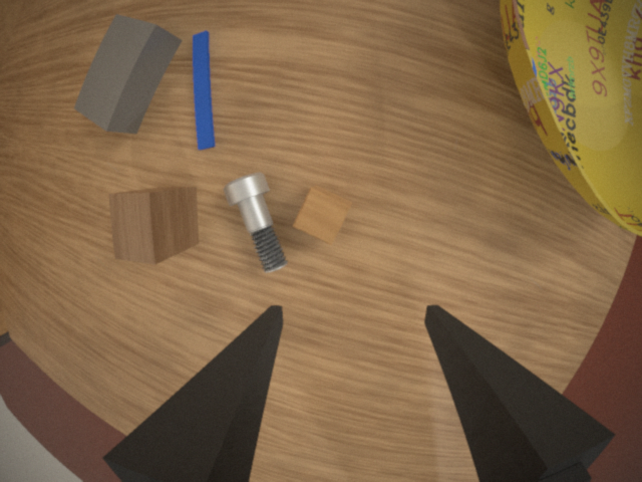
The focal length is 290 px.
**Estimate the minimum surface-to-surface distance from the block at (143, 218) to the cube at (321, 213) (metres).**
0.071 m

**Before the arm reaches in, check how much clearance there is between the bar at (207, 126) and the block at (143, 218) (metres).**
0.024 m

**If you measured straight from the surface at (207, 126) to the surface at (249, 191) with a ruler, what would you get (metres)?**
0.059 m

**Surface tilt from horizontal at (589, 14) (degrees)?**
29 degrees

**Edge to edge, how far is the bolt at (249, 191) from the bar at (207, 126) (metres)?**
0.029 m

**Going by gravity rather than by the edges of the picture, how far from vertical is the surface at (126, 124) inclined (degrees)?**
0 degrees

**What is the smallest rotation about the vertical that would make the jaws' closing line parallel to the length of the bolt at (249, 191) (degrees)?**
70 degrees

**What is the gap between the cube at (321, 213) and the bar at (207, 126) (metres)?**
0.070 m

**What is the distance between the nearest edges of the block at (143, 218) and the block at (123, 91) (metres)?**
0.046 m

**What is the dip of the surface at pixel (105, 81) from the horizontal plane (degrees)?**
0 degrees

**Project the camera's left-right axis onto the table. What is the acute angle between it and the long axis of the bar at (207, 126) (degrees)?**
84 degrees

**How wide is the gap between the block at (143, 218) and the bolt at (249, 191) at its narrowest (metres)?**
0.028 m

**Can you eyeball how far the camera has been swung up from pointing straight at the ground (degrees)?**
15 degrees

